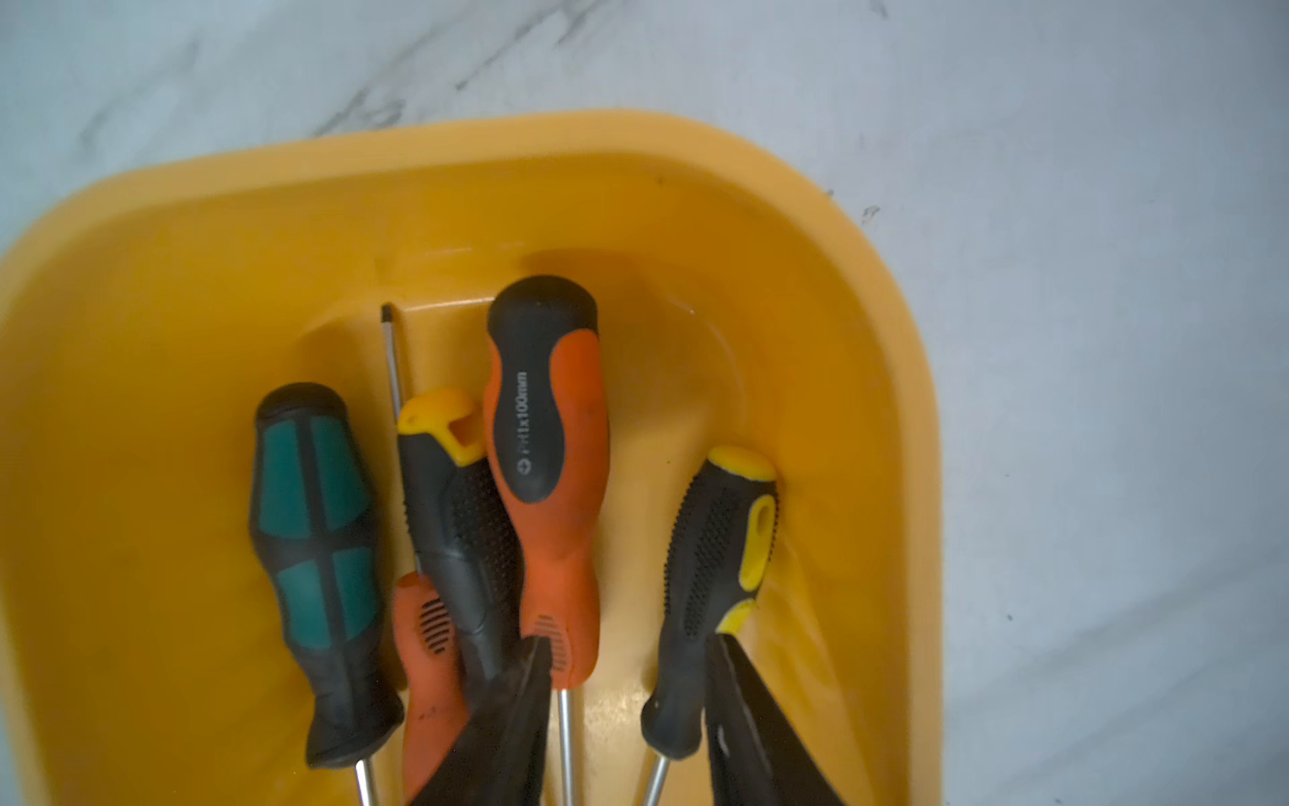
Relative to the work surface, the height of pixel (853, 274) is 6.7 cm.
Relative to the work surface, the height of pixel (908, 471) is 6.7 cm.
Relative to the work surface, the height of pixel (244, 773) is 3.2 cm.
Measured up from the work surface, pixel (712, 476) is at 2.2 cm.
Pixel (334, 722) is 2.3 cm above the work surface.
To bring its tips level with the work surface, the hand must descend 4.4 cm.
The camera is 13.3 cm above the work surface.
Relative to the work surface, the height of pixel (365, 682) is 1.9 cm.
